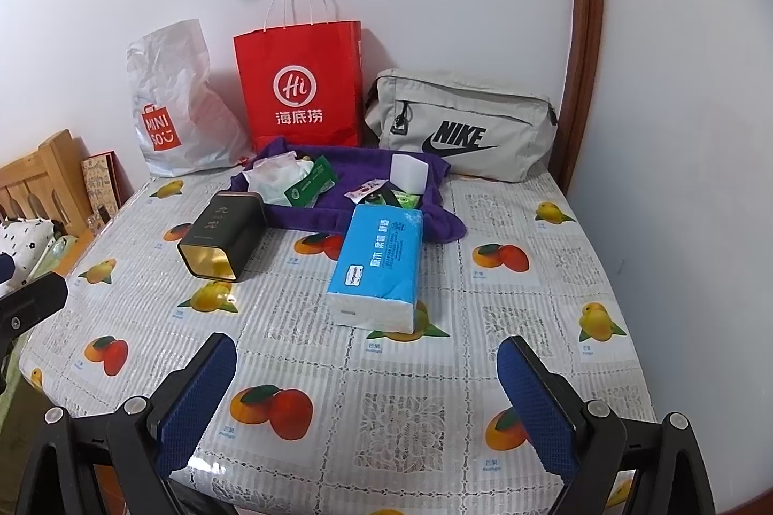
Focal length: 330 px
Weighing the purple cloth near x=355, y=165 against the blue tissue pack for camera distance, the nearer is the blue tissue pack.
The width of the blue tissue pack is 8.8 centimetres.
